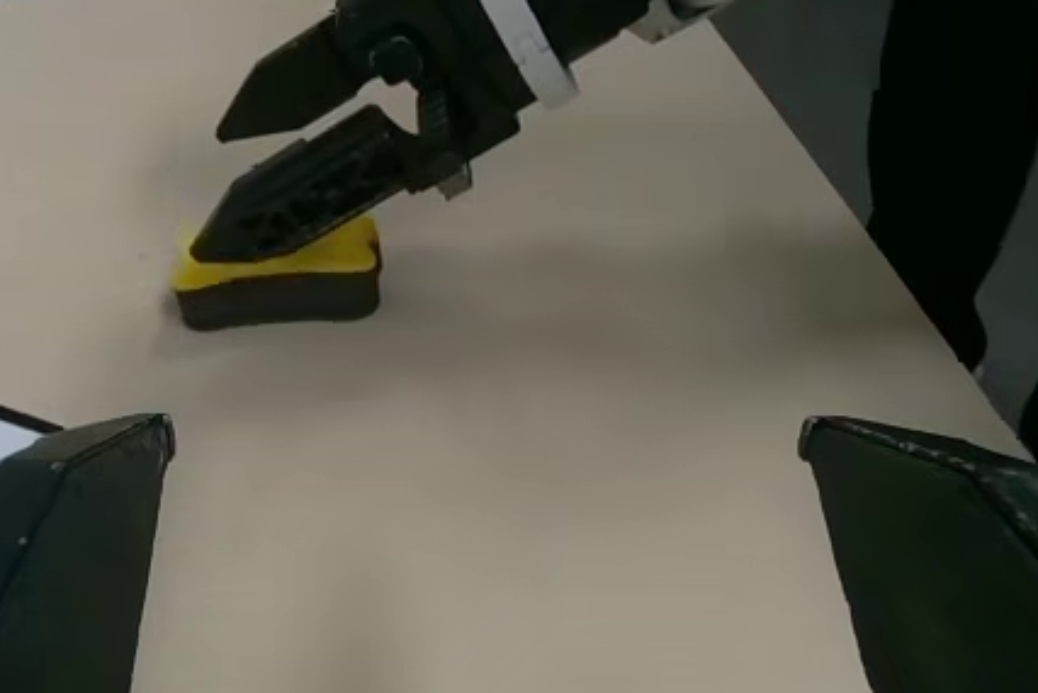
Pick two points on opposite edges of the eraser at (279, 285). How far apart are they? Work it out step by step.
True size ≈ 7.2 cm
Opposite edges: (177, 308), (379, 264)
Apparent size = √((379 - 177)² + (308 - 264)²) = 207 px
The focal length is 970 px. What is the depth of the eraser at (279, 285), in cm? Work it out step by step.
Distance from the camera = focal length · true size / apparent size = 970 · 7.2 / 207 = 33.7 cm
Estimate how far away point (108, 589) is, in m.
0.082
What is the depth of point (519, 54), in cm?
26.7
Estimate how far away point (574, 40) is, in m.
0.272
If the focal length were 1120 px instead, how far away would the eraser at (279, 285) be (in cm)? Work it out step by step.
Distance from the camera = focal length · true size / apparent size = 1120 · 7.2 / 207 = 39.0 cm
